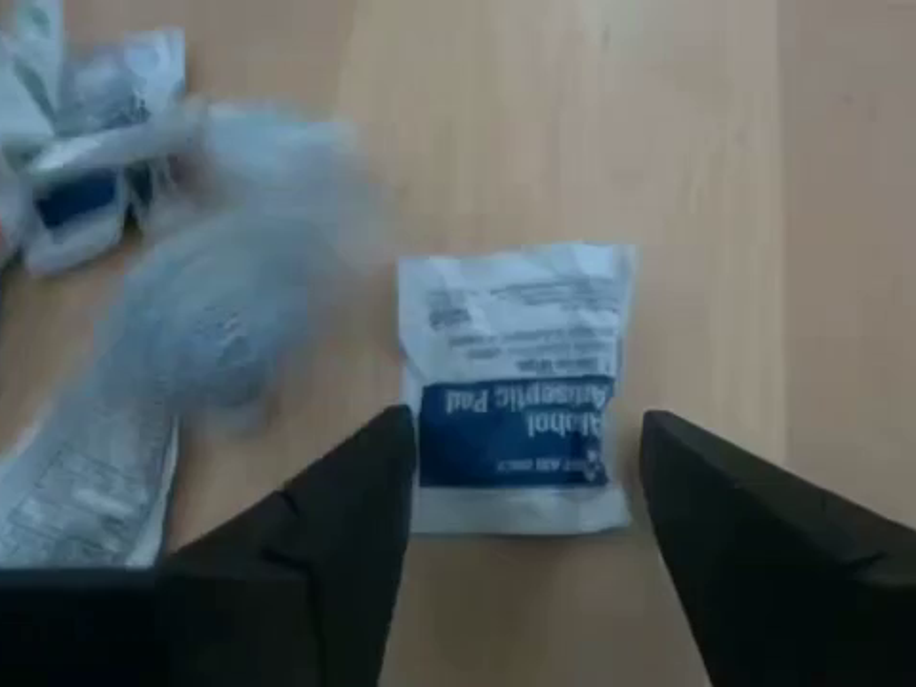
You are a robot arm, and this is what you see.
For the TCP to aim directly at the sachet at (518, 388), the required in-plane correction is 0.0 centimetres left and 1.0 centimetres up.
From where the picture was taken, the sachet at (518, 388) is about 11.0 centimetres away.
